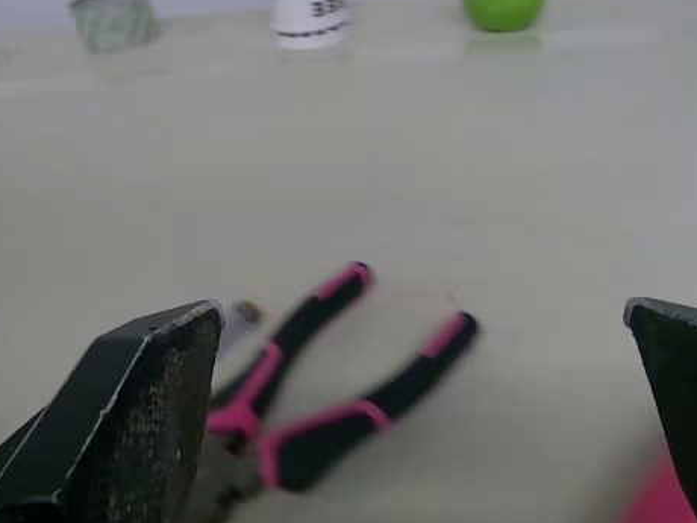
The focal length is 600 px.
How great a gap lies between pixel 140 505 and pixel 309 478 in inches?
5.10

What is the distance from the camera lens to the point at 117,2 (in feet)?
2.104

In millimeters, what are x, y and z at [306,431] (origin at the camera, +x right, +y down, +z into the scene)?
(-14, 57, 197)

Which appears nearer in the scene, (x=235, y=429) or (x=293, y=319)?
(x=235, y=429)

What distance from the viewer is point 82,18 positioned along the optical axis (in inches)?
25.54

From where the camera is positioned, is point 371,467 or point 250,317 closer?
point 371,467

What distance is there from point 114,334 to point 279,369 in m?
0.154

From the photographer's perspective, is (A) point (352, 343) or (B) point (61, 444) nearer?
(B) point (61, 444)

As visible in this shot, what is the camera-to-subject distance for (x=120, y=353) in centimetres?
7.1

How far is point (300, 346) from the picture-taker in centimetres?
23.8

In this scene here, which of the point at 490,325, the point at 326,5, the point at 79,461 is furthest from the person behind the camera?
the point at 326,5

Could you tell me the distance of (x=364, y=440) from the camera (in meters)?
0.201

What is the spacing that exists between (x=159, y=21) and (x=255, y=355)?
0.615 m

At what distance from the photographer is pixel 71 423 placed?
0.061 m

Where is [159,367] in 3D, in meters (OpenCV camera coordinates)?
(-0.024, 0.013, 0.075)

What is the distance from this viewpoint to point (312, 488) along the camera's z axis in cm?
19.0

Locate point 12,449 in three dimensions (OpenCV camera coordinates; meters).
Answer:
(-0.034, 0.019, 0.060)

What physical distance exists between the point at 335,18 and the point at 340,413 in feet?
1.472

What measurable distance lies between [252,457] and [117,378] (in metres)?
0.137

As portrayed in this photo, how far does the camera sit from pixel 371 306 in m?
0.263

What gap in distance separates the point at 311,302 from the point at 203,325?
15.8 cm

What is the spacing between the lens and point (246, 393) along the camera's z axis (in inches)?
8.36

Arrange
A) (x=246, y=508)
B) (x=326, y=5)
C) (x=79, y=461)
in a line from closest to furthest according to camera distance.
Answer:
(x=79, y=461), (x=246, y=508), (x=326, y=5)
